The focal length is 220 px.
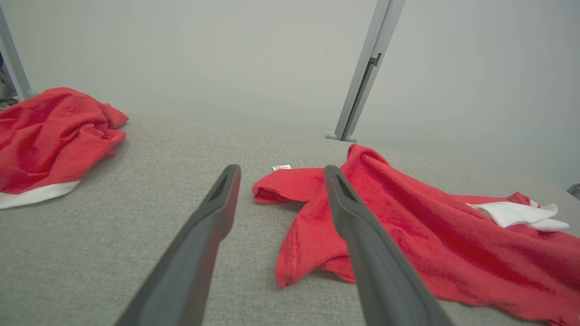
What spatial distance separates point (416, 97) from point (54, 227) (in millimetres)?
824

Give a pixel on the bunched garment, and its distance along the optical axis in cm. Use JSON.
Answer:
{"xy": [50, 136], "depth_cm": 23.4}

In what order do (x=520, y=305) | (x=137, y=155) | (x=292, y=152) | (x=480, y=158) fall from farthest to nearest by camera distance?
(x=480, y=158) → (x=292, y=152) → (x=137, y=155) → (x=520, y=305)

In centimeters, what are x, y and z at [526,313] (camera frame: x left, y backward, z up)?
(-21.6, -18.5, -14.3)

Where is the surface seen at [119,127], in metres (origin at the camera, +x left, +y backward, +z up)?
(0.277, -0.354, 0.049)

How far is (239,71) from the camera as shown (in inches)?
25.00

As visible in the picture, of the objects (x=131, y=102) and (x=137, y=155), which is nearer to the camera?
(x=137, y=155)

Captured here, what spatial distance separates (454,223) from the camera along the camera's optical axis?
0.708 feet

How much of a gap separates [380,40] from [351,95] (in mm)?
163

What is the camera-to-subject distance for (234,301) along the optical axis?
167 millimetres

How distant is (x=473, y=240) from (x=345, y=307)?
0.146 m

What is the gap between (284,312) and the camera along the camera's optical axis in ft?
0.546

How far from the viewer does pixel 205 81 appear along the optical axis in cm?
65.1

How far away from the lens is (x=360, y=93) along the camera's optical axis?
2.288 feet

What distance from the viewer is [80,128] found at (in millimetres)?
255

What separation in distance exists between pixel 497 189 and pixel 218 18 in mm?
716

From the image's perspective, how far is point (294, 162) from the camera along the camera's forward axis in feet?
1.107

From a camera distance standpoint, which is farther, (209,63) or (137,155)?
(209,63)
